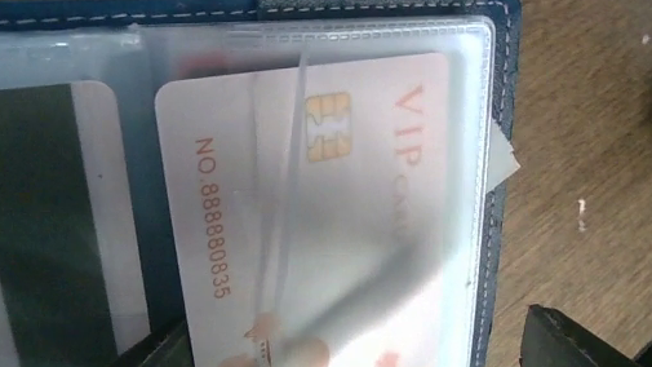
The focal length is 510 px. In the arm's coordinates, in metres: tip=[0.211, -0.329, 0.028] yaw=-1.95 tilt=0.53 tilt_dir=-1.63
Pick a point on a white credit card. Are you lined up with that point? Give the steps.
White credit card: at (313, 257)
Spot straight below the gripper: (357, 327)
Error right in the image ≈ -0.008 m
Error up in the image ≈ 0.017 m
Image right, in the arm's axes = (cos(yaw), sin(yaw)) = (cos(-1.95), sin(-1.95)) = (-0.370, -0.929)
Image up, in the arm's axes = (-sin(yaw), cos(yaw)) = (0.929, -0.370)
Move = error right × image right + error up × image up = -0.008 × (-0.370, -0.929) + 0.017 × (0.929, -0.370) = (0.019, 0.001) m
Goal = tip + move = (0.211, -0.329) + (0.019, 0.001) = (0.230, -0.328) m
Distance to move = √(0.019² + 0.001²) = 0.019 m
Lined up (within 0.02 m)? 0.019 < 0.02, so yes
